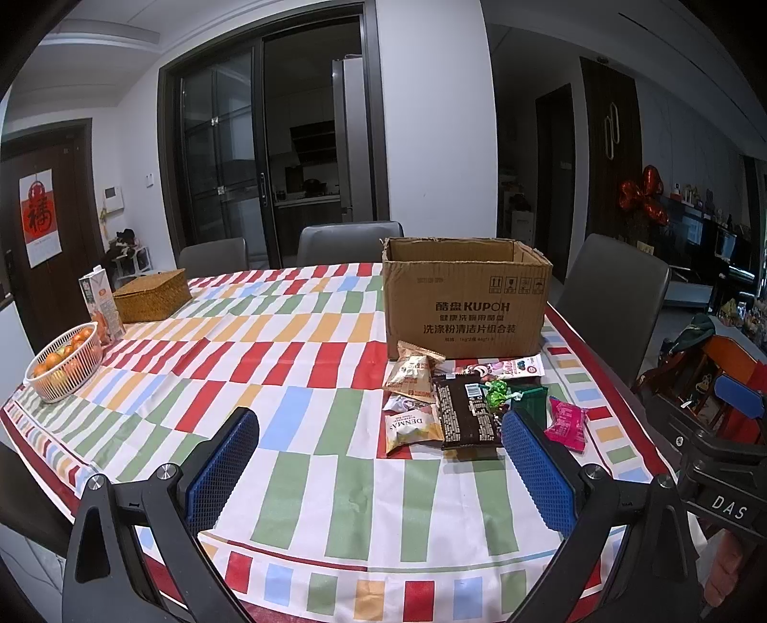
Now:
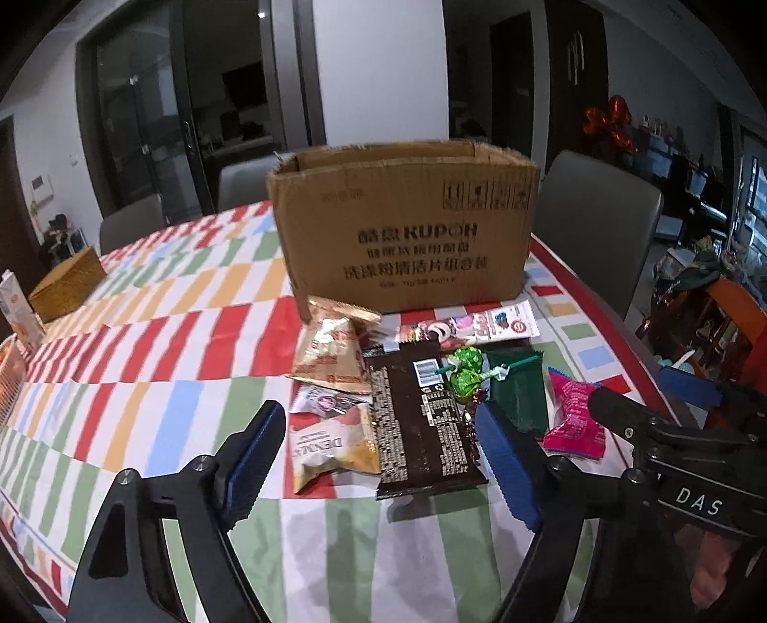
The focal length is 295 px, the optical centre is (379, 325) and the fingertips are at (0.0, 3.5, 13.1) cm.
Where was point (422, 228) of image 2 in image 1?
[475, 304]
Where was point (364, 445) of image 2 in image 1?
[433, 425]
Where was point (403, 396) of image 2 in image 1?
[458, 401]
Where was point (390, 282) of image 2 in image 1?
[451, 338]
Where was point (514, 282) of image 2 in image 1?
[532, 342]
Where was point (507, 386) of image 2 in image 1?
[522, 404]
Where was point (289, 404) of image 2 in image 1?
[381, 405]
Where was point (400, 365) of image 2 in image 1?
[457, 385]
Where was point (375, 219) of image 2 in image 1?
[447, 296]
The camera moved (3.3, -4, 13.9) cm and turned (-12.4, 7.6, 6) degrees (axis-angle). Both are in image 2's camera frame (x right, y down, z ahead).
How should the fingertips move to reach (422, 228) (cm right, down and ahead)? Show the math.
Same point in image 1: (475, 304)
Lens distortion: small
With the camera's turn undone = (475, 304) rotated by (12.4, -7.6, -6) degrees = (430, 231)
Disparity in x = 430 - 422 = 8 px, too small to triangulate
Estimated depth ≈ 23.3 cm
Right of the camera ≈ 3.5 cm
Down from the camera ≈ -8.0 cm
From the fingertips = (right, down, depth) - fingertips = (3.5, -8.0, 23.3) - (0.0, 3.5, 13.1) = (3.5, -11.5, 10.2) cm
Between the fingers? no
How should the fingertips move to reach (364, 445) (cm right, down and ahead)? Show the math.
Same point in image 1: (433, 425)
Lens distortion: small
With the camera's turn undone = (433, 425) rotated by (12.4, -7.6, -6) degrees = (398, 353)
Disparity in y = 353 - 445 = -92 px
Pixels from centre = 353 - 325 = 28 px
Depth = (focal length × move down - pixels from centre × move ahead) / disparity = (295 × (-4) - 28 × 13.9) / (-92) = (-1180 - 389.2) / (-92) = -1569.2 / (-92) = 17.1 cm
Right of the camera ≈ -1.0 cm
Down from the camera ≈ 7.4 cm
From the fingertips = (right, down, depth) - fingertips = (-1.0, 7.4, 17.1) - (0.0, 3.5, 13.1) = (-1.0, 3.9, 4.0) cm
Between the fingers? no
